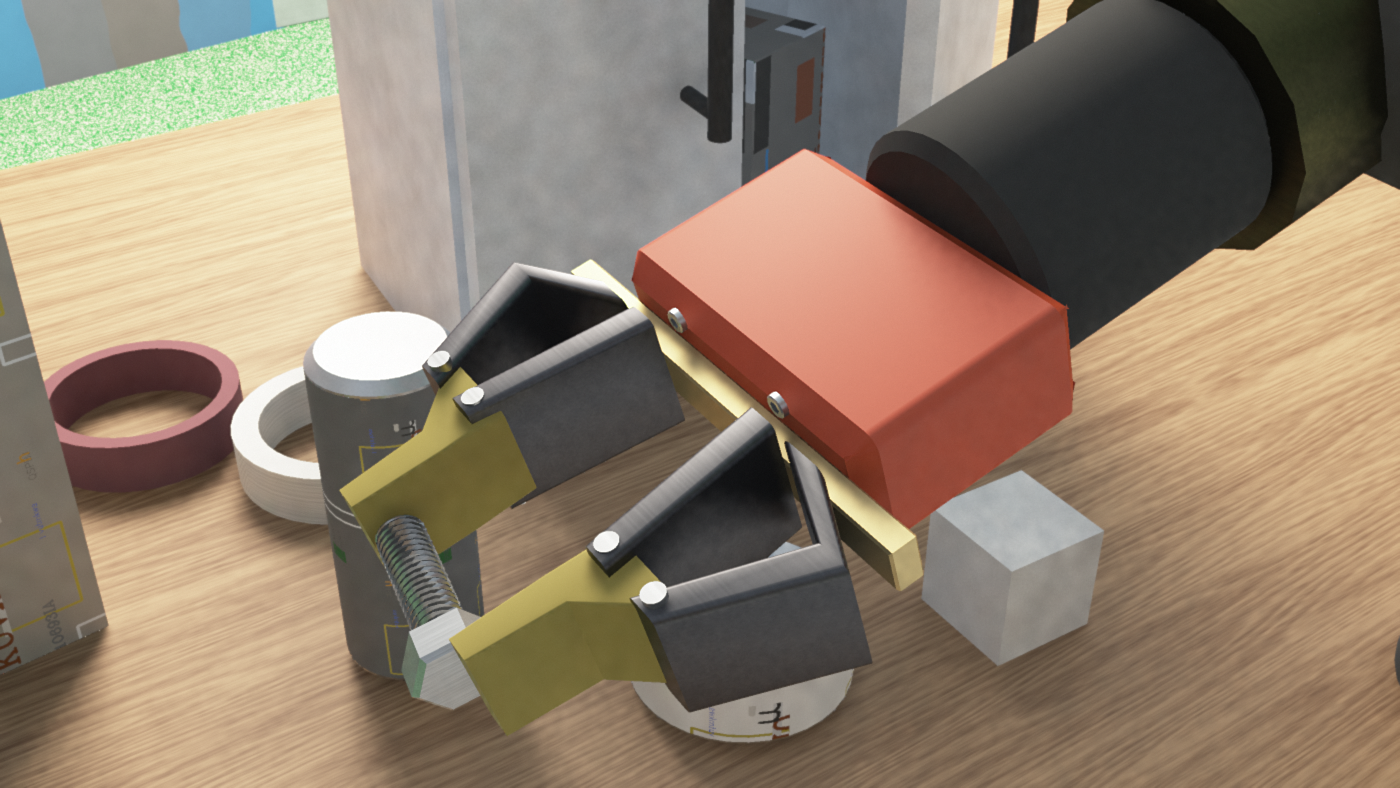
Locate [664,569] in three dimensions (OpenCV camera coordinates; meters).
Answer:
(-0.006, 0.030, 0.267)

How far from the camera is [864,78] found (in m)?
0.859

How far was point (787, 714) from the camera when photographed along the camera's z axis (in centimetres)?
54.4

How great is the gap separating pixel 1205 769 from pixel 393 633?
0.294m

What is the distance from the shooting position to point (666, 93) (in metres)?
0.688

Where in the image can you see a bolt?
(426, 613)

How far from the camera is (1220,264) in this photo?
0.865m

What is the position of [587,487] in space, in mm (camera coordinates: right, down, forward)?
(-50, 42, 684)

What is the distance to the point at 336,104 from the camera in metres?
1.056

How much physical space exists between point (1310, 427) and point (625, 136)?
34.9 cm

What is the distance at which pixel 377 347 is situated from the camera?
0.525m

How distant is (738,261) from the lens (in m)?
0.306

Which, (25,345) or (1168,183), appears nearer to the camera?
(1168,183)

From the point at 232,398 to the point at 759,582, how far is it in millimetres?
505

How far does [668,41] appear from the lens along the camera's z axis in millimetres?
675

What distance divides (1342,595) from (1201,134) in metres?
0.388

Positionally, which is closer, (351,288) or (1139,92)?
(1139,92)

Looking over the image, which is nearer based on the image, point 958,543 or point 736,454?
point 736,454
